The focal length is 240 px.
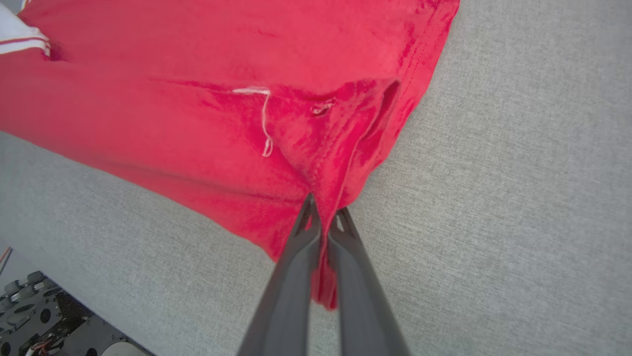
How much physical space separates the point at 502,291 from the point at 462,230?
41mm

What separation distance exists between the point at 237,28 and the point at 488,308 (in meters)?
0.26

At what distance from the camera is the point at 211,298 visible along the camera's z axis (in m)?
0.17

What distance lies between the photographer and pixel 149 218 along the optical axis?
0.613ft

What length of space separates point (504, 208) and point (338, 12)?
179 millimetres

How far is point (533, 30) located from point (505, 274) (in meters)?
0.18

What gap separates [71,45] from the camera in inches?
8.63

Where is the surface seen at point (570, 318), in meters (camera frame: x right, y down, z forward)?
(0.150, 0.082, 0.131)

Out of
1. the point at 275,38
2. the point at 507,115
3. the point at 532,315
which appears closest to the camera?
the point at 532,315

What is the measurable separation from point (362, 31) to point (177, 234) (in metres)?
0.20

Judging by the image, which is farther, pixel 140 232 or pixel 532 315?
pixel 140 232

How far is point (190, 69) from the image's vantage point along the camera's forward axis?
189 mm

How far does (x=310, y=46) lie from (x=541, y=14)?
0.18m

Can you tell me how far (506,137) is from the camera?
0.512ft

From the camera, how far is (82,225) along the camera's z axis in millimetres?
201

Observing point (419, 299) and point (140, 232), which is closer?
point (419, 299)

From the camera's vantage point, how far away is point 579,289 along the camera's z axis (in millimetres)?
133

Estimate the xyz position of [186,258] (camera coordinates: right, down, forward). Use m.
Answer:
(-0.094, 0.059, 0.177)

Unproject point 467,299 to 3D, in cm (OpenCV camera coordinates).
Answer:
(9.2, 7.3, 14.2)

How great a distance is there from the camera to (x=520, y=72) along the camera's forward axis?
166mm

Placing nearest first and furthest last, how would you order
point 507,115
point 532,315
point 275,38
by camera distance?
point 532,315
point 507,115
point 275,38

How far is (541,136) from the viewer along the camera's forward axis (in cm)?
15.3
